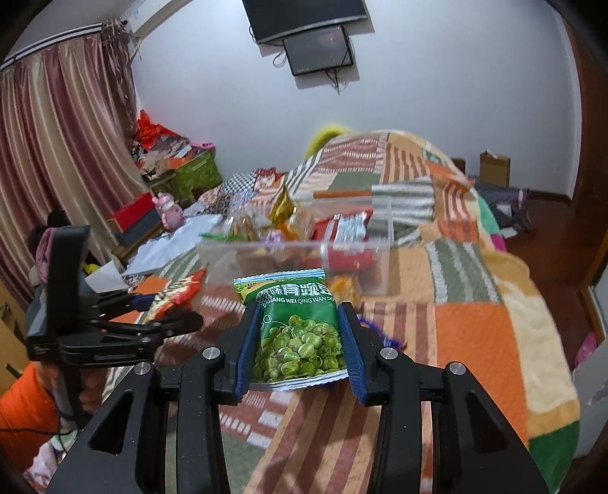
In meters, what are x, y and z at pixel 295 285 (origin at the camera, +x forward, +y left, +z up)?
(0.131, 0.001, -0.019)

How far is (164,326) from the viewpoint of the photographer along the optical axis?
0.166 metres

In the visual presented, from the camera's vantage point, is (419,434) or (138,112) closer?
(419,434)

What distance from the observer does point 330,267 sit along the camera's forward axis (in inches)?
10.02

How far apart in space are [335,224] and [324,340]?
0.222 meters

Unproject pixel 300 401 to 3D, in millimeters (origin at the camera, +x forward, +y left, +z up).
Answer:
(175, -3, -130)

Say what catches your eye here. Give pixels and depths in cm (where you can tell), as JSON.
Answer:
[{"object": "green pea bag", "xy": [298, 326], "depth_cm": 11.0}, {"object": "clear box", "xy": [296, 258]}]

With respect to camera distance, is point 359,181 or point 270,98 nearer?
point 359,181

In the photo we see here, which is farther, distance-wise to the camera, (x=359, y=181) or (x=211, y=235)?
(x=359, y=181)

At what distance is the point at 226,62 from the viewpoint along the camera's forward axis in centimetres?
122.3

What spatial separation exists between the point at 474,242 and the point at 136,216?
1.350 m

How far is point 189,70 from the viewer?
1.293m

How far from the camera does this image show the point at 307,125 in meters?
1.445

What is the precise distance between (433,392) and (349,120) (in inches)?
62.92

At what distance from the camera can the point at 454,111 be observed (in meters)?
1.041

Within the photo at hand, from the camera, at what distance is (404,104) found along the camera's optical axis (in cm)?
114.7

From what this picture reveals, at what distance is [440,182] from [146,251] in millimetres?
1080

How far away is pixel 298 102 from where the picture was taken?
1.348m
